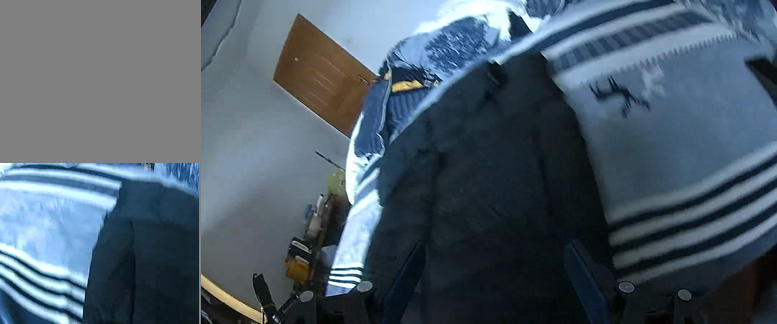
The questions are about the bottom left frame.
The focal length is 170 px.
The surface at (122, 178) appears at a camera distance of 681 mm.
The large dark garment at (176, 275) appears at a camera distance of 256 mm.
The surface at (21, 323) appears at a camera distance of 193 mm.
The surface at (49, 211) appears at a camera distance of 414 mm.
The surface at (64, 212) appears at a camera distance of 414 mm.
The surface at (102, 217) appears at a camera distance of 414 mm.
